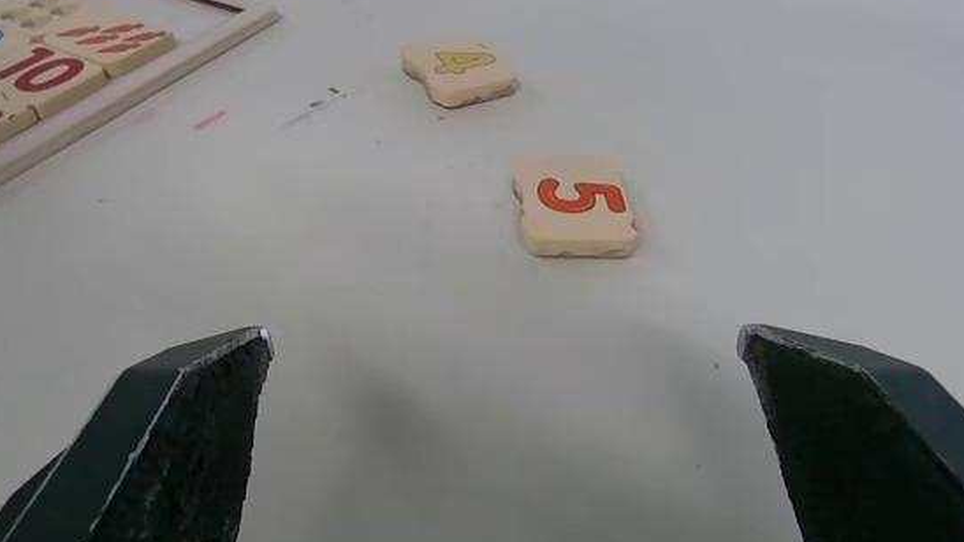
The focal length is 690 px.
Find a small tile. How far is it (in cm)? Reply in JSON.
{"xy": [577, 213], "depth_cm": 16.7}
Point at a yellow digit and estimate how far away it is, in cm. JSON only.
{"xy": [452, 62], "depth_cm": 21.8}
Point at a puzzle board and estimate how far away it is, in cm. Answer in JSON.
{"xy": [4, 64], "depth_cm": 21.9}
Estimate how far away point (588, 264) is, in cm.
16.0
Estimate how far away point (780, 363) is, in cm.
9.0
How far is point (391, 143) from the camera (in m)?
0.194
